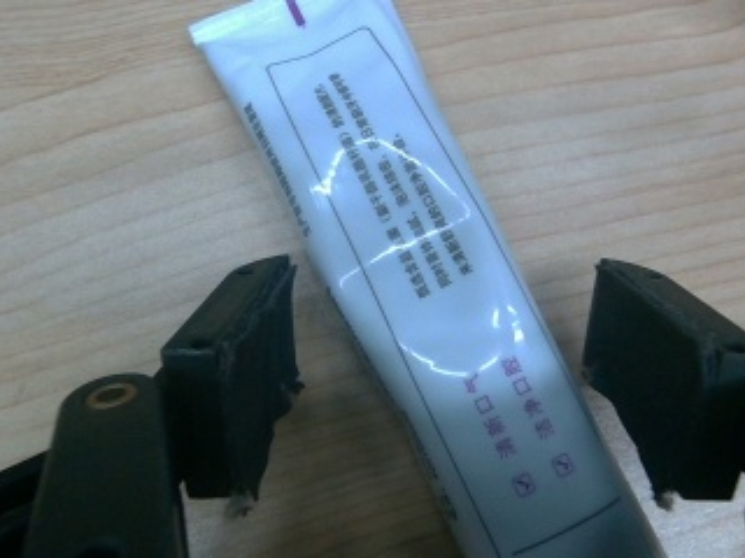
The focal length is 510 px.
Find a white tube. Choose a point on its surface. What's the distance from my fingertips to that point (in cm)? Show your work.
Where the fingertips would meet: pixel (438, 312), depth ≈ 11.4 cm
White tube: pixel (315, 63), depth ≈ 11.0 cm
Forward = object depth - fingertip depth = 11.0 - 11.4 = -0.4 cm
Right of the fingertips ≈ -2.7 cm
Down from the fingertips ≈ -5.5 cm
Straight-line distance = √(forward² + right² + down²) = √((-0.4)² + (-2.7)² + (-5.5)²) = 6.1 cm
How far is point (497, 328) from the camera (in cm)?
8.8
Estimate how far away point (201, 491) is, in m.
0.07
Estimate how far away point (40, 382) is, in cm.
10.3
